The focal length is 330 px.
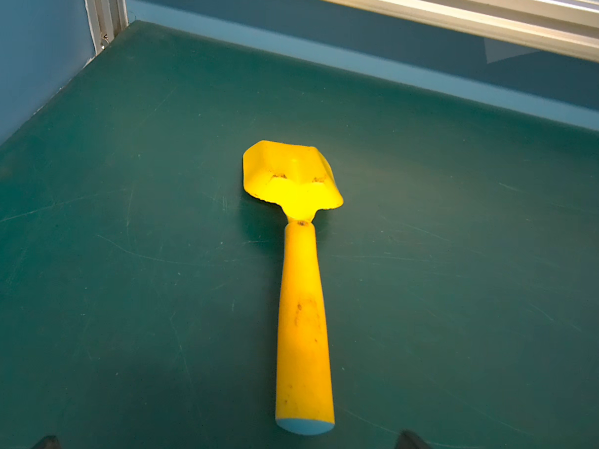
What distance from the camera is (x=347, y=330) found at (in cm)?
19.1

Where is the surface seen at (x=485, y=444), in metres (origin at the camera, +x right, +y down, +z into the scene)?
(0.086, 0.098, 0.175)

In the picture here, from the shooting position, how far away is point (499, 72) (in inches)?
14.98

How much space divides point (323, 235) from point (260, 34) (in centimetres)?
25.4

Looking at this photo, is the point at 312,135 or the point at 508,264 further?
the point at 312,135

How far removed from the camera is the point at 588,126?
403 mm

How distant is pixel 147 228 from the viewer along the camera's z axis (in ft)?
0.646

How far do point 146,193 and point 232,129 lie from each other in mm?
97

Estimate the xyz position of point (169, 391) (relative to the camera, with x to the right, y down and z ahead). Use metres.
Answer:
(-0.062, 0.075, 0.145)

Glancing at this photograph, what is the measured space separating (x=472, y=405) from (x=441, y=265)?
0.081 m

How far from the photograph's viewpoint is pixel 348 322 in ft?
0.639

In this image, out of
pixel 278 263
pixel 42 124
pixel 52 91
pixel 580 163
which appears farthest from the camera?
pixel 580 163

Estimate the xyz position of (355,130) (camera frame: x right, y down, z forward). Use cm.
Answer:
(4.4, -7.7, 31.4)

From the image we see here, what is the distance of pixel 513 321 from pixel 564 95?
0.865 ft

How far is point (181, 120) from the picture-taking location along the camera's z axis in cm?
26.9

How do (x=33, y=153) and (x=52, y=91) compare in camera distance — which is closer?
(x=33, y=153)

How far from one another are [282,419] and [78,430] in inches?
3.55

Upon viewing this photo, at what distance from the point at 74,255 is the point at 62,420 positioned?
0.280 feet

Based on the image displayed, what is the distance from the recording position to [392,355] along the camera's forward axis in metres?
0.190

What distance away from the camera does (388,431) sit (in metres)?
0.165

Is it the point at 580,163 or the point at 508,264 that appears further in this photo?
the point at 580,163

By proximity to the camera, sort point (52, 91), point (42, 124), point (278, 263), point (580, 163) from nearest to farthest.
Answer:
point (278, 263) → point (42, 124) → point (52, 91) → point (580, 163)

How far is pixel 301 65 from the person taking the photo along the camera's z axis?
36.5cm
